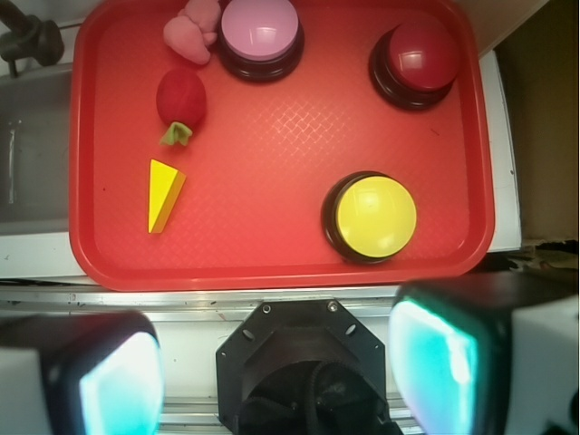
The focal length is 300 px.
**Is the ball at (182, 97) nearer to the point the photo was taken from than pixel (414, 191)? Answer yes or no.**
yes

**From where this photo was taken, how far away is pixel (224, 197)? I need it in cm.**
~28.1 cm

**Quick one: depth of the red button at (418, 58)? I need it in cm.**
~26.1 cm

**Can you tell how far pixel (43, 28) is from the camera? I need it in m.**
~0.268 m

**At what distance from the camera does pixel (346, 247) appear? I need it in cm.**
~26.1 cm

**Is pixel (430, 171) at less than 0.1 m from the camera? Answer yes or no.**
no

